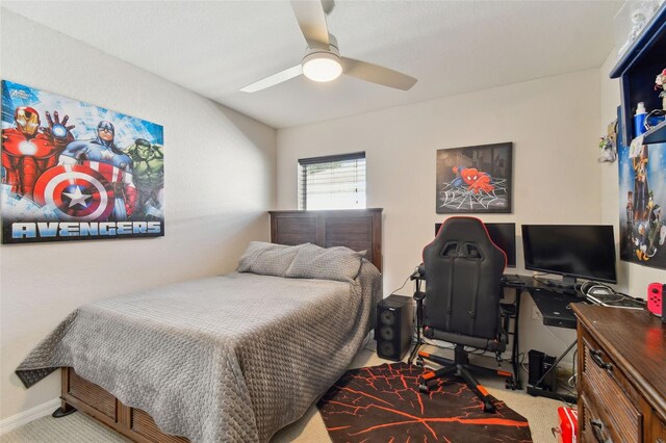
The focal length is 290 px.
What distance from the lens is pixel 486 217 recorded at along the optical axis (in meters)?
2.82

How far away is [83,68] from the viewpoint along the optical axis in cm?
214

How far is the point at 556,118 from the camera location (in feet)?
8.34

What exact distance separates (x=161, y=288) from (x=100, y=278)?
1.40 ft

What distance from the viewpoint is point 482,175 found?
111 inches

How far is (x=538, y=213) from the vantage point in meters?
2.61

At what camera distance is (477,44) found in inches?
83.2

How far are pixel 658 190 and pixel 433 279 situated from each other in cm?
129

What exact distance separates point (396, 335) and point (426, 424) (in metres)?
0.86

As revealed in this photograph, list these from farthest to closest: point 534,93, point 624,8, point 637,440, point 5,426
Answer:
point 534,93 > point 5,426 > point 624,8 > point 637,440

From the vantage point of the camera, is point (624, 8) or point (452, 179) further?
point (452, 179)

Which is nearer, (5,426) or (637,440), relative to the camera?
(637,440)

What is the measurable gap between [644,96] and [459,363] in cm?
198

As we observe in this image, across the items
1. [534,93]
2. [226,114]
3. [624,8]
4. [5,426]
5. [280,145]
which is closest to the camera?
[624,8]

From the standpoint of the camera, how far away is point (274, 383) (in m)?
1.56

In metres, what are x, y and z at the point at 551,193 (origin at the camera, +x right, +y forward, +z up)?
(1.93, 2.57, 0.24)

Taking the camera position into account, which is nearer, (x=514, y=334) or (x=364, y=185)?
(x=514, y=334)

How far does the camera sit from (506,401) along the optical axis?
2.05 meters

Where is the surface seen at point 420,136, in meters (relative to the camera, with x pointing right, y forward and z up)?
(0.95, 3.14, 0.92)

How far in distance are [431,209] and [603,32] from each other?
5.83 feet

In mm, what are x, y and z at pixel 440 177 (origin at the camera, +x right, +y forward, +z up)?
(1116, 3006, 458)

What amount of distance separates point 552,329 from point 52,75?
4.38 m

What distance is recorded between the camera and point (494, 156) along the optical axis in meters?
2.76
